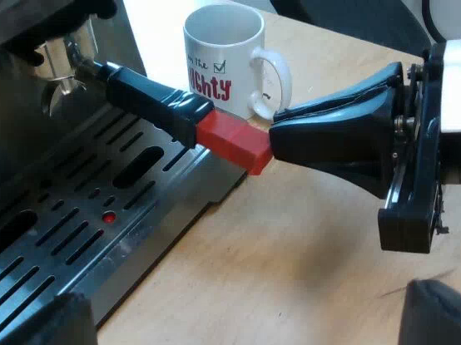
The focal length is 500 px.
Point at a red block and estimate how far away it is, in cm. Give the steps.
Pixel: (235, 143)
Endpoints: (202, 119), (270, 160)
Size in the image = √((270 - 202)² + (160 - 119)²) = 79 px
Real size ≈ 4.8 cm
Distance from the camera = focal length × real size / size in the image = 500 × 4.8 / 79 = 30.4 cm
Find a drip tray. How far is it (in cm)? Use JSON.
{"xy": [52, 241], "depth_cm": 37.5}
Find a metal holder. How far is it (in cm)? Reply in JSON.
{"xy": [65, 78], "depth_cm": 34.0}
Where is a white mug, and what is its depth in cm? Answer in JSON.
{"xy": [227, 58], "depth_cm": 48.0}
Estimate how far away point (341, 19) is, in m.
1.060
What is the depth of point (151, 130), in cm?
45.3
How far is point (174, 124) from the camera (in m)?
0.312
